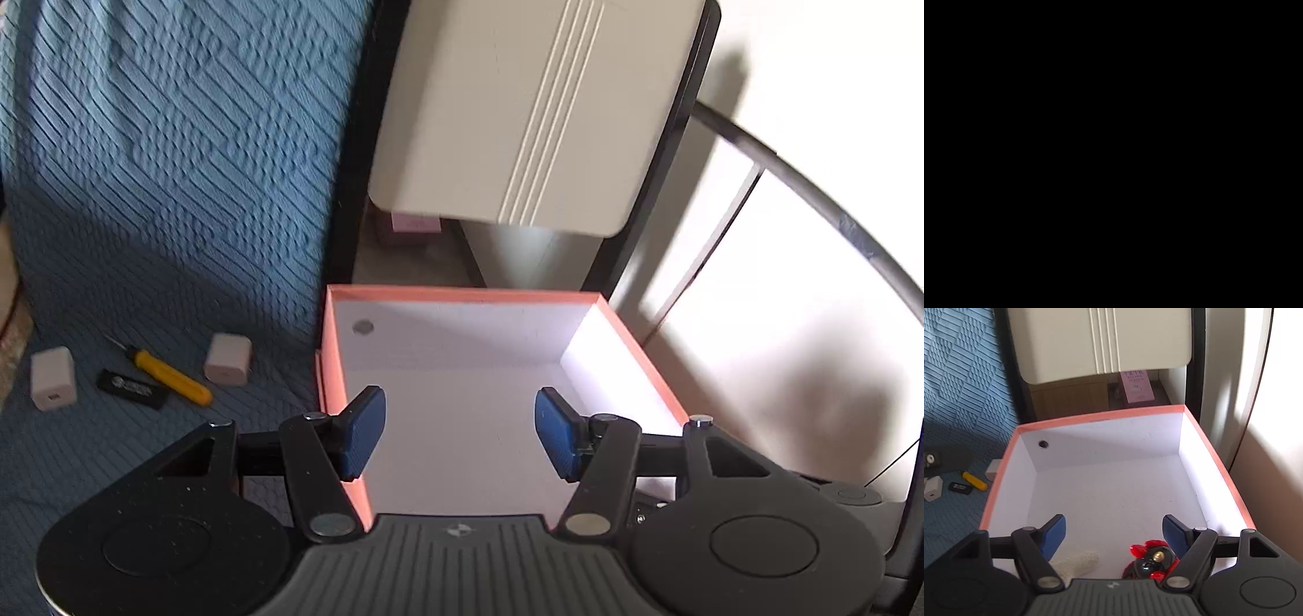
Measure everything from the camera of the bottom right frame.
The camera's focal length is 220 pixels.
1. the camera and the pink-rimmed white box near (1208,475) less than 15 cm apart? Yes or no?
No
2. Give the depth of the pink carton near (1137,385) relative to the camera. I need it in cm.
123 cm
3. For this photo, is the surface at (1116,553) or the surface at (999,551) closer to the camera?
The surface at (999,551)
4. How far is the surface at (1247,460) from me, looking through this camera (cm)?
43 cm
